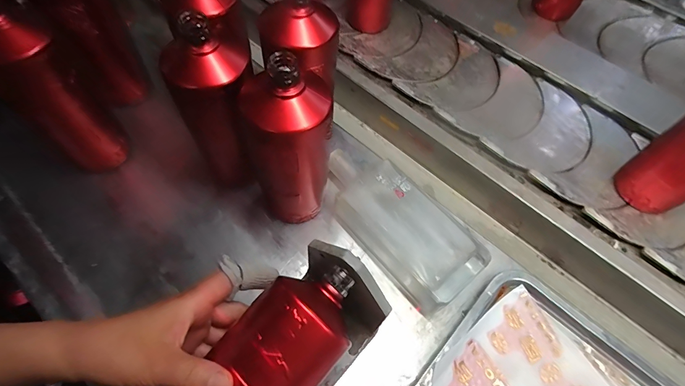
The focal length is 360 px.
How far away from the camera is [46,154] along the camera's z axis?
48.8cm

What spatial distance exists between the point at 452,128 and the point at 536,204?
0.151 m

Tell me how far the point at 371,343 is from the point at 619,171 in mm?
404

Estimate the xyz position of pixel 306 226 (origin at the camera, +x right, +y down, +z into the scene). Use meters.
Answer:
(-0.045, 0.042, 0.451)

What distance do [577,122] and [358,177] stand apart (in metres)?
0.348

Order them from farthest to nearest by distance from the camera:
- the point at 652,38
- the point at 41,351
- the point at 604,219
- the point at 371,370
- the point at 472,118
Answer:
1. the point at 652,38
2. the point at 472,118
3. the point at 604,219
4. the point at 371,370
5. the point at 41,351

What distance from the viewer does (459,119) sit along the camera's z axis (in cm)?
51.6

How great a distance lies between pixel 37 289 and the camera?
385 mm

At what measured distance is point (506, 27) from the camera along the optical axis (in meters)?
0.624

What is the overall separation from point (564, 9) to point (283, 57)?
0.592 meters

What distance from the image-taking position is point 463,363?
370 mm

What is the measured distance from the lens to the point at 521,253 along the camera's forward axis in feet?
1.562

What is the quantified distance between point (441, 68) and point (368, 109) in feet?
0.446

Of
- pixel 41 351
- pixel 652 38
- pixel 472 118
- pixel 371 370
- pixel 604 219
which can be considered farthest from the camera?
pixel 652 38

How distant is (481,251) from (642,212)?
238 millimetres

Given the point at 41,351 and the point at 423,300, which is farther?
the point at 423,300

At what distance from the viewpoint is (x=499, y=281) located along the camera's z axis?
40.9 cm

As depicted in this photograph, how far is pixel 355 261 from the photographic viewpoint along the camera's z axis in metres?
0.295

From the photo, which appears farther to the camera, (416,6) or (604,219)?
(416,6)

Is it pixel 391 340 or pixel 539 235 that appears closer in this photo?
pixel 391 340

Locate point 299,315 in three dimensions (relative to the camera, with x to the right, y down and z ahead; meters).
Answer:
(-0.031, 0.089, 0.257)

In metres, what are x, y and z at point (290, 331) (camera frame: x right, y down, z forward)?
(-0.037, 0.099, 0.252)

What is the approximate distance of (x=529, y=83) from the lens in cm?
56.2
